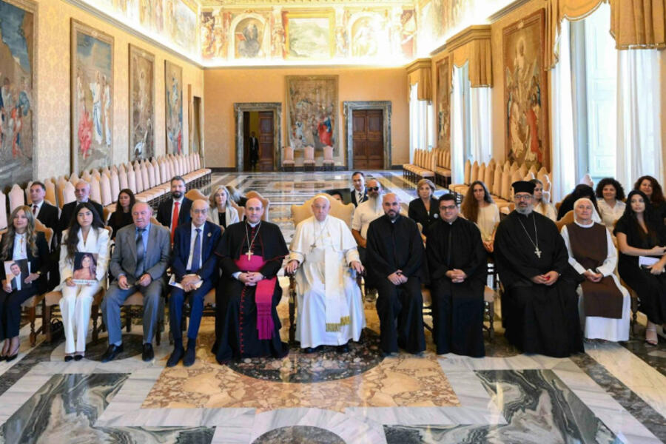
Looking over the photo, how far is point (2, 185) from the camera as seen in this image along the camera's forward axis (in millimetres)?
8883

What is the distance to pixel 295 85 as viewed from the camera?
82.5 feet

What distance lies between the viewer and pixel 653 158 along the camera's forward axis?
7.19 m

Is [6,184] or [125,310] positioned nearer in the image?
[125,310]

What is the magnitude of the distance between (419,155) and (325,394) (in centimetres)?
1807

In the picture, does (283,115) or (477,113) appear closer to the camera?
(477,113)

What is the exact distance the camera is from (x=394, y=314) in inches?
197

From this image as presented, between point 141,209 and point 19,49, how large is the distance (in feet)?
19.7

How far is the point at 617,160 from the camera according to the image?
7777mm

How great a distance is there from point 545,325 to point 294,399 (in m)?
2.30

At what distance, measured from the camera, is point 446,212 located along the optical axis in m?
5.36

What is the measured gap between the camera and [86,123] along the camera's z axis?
40.1 feet

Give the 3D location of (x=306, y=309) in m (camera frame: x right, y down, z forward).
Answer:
(-0.24, 0.79, 5.04)

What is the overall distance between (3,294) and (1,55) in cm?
550

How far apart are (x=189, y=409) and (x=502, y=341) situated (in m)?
2.91

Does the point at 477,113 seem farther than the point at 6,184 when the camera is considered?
Yes

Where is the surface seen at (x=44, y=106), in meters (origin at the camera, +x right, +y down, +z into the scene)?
(-5.29, -2.13, 10.34)

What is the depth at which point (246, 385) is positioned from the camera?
4379mm

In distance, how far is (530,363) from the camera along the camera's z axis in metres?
4.71

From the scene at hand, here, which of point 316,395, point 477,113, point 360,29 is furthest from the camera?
point 360,29

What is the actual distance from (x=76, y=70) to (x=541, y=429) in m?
11.3

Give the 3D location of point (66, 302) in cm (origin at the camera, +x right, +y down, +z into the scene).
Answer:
(-231, 69, 487)

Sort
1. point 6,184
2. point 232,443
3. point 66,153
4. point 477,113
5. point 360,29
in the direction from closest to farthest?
1. point 232,443
2. point 6,184
3. point 66,153
4. point 477,113
5. point 360,29
